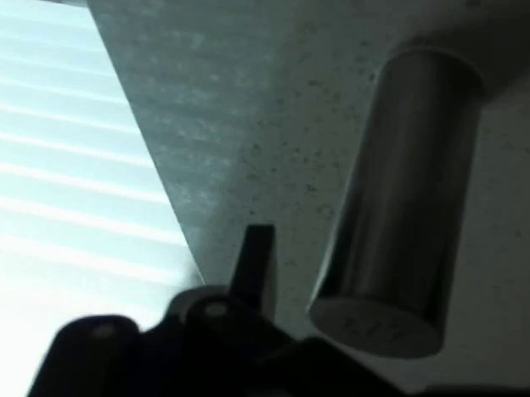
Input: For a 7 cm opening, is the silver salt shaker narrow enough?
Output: Yes.
